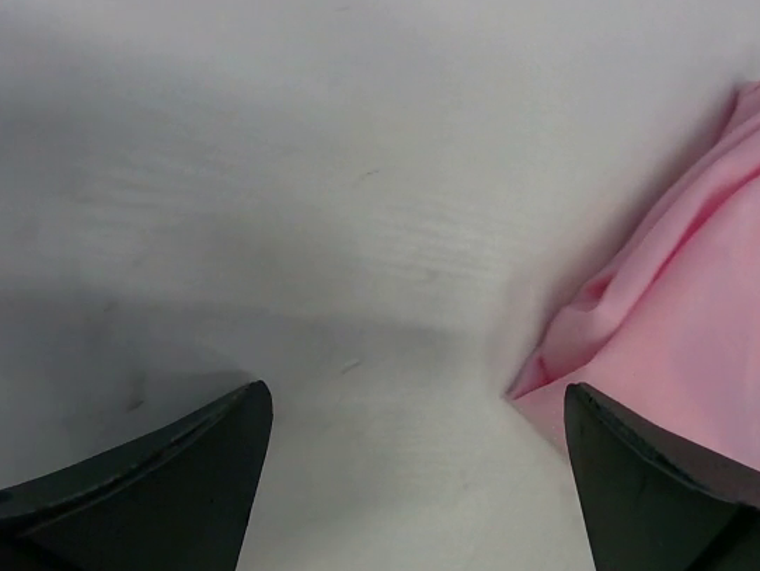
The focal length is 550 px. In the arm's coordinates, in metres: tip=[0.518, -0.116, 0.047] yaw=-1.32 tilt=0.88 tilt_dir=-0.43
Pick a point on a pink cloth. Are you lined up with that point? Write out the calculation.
Pink cloth: pixel (697, 330)
Going straight down, the gripper lands at: (366, 366)
Offset right in the picture ≈ 0.129 m
Offset up in the picture ≈ 0.001 m
Picture right, in the arm's axes = (cos(yaw), sin(yaw)) = (cos(-1.32), sin(-1.32)) = (0.248, -0.969)
Picture up, in the arm's axes = (-sin(yaw), cos(yaw)) = (0.969, 0.248)
Move = offset right × picture right + offset up × picture up = 0.129 × (0.248, -0.969) + 0.001 × (0.969, 0.248) = (0.033, -0.125) m
Target = tip + move = (0.518, -0.116) + (0.033, -0.125) = (0.551, -0.241) m
Length of the move = √(0.033² + (-0.125)²) = 0.129 m
Lined up (within 0.02 m)? 0.129 ≥ 0.02, so no
